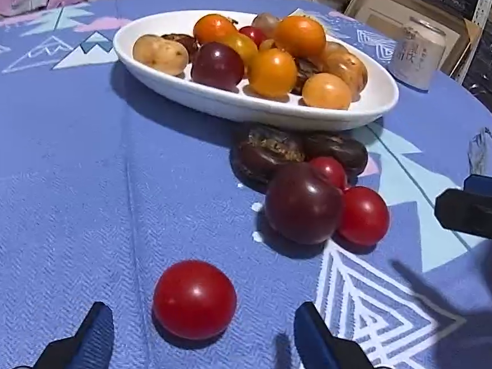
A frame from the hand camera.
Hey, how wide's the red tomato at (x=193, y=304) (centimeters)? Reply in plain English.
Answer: The red tomato at (x=193, y=304): about 2.9 centimeters.
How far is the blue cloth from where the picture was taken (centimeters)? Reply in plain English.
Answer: Somewhere near 18.1 centimeters.
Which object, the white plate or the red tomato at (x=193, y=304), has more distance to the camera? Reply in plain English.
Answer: The white plate sits farther back.
